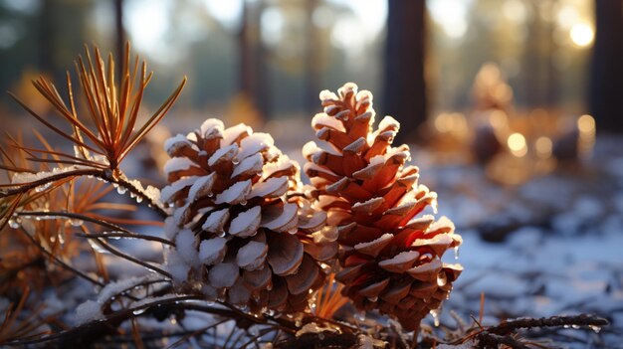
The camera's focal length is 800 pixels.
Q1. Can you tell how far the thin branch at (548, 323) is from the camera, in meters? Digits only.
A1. 0.242

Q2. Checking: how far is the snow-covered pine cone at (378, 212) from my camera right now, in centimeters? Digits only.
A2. 26.8

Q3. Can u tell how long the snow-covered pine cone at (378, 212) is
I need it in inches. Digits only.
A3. 3.4

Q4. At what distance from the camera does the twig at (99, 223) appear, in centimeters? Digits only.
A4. 25.6

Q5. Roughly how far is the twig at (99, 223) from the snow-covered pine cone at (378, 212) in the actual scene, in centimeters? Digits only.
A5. 9.2

